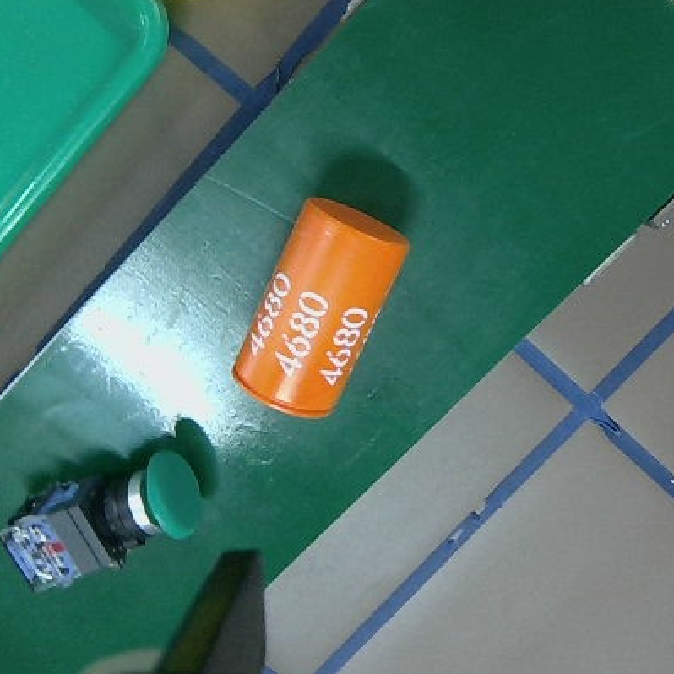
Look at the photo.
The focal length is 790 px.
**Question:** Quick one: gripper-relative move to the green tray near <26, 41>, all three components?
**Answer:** 21.2 cm left, then 14.8 cm up, then 23.7 cm forward

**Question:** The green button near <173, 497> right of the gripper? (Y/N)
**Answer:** N

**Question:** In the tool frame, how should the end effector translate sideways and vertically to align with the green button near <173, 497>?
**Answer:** 13.0 cm left, then 6.0 cm down

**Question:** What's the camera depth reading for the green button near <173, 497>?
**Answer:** 34.8 cm

